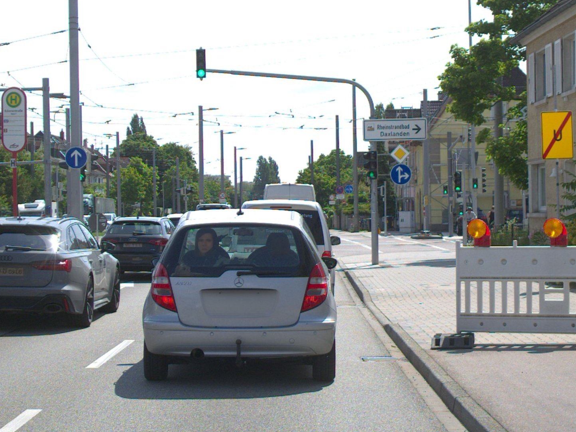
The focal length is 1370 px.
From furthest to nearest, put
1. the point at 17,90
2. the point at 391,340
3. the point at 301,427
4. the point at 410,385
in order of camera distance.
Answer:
the point at 17,90 → the point at 391,340 → the point at 410,385 → the point at 301,427

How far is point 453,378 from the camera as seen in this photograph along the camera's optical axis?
40.1ft

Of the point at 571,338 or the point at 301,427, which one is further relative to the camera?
the point at 571,338

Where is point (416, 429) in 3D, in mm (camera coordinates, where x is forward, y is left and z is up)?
(9814, -919, -1525)

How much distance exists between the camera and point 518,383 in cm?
1161

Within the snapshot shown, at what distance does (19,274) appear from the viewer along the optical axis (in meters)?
17.3

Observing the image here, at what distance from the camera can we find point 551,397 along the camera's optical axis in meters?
10.6

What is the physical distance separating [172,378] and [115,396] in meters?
0.75

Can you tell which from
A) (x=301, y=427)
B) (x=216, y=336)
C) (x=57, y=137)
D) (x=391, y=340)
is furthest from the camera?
(x=57, y=137)

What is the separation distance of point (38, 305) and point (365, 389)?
251 inches

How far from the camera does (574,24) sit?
33.1 metres

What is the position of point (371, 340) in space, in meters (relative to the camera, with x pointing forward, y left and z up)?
(17.11, -1.05, -1.54)

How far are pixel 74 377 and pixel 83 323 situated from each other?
201 inches

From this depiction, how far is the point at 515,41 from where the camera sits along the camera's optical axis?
139 ft

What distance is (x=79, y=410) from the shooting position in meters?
10.7

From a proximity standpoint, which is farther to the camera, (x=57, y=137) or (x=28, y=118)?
(x=57, y=137)

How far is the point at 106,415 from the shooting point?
10.5 metres

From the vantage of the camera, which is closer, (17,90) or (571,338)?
(571,338)

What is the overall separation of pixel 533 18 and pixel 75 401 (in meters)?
30.7

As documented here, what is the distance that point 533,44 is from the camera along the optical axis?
1482 inches

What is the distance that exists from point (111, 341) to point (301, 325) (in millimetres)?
5239

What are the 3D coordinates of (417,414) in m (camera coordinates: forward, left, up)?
(10.58, -1.00, -1.52)

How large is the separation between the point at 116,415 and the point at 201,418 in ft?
2.24
